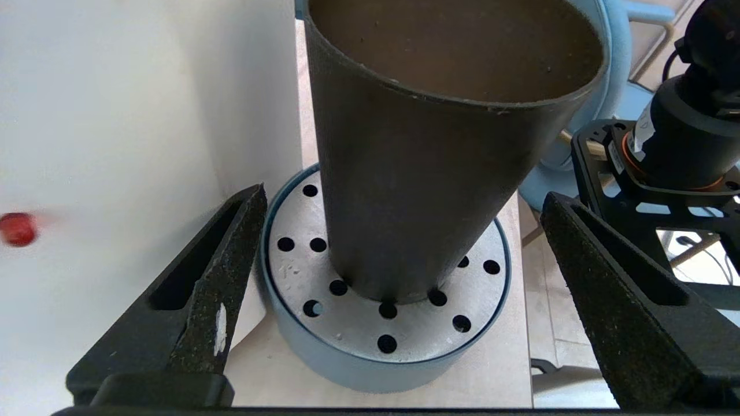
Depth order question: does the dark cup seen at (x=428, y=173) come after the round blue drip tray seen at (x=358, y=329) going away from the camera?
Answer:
no
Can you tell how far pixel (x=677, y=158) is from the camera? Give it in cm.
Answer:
I'd say 32.0 cm.
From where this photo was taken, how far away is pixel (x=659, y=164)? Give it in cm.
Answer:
Depth: 33.3 cm.
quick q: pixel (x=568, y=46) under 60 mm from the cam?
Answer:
no
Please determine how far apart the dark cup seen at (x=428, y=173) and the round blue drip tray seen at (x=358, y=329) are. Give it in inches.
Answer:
I'd say 3.6 in.
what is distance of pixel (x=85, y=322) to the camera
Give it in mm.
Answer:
Estimated at 100 mm.
